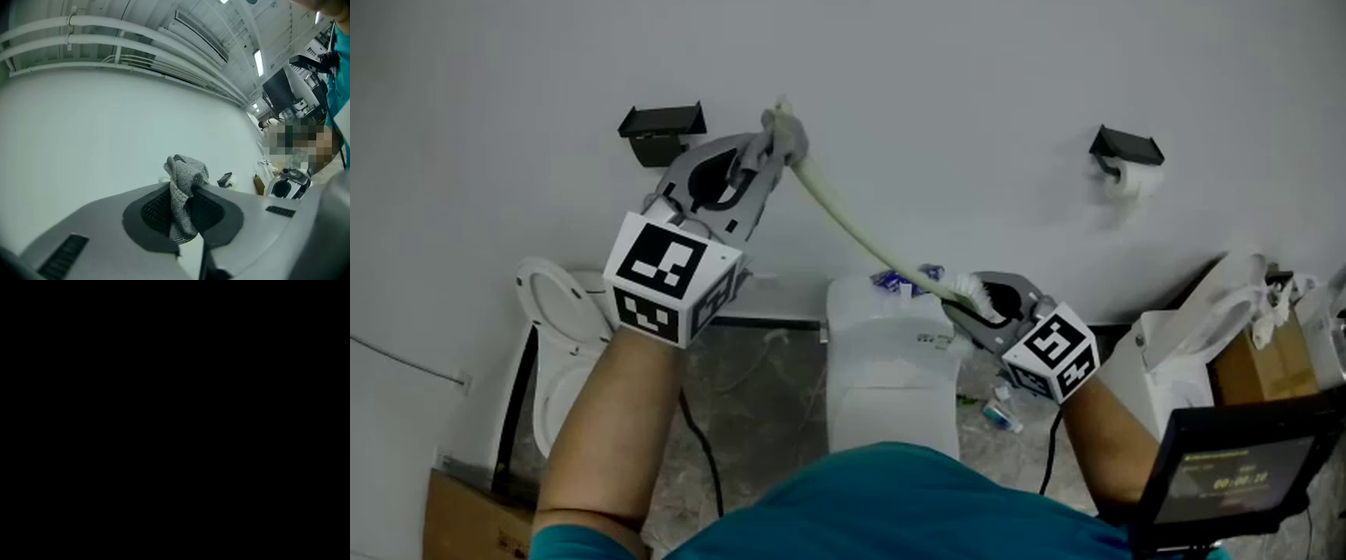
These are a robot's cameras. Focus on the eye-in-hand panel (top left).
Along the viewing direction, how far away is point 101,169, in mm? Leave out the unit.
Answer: 422
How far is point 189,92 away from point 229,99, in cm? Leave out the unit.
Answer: 180.4
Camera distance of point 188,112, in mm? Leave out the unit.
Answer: 1130
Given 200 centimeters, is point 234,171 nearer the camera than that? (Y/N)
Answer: Y
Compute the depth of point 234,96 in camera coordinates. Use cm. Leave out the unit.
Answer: 262.9
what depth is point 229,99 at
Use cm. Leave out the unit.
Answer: 245.7
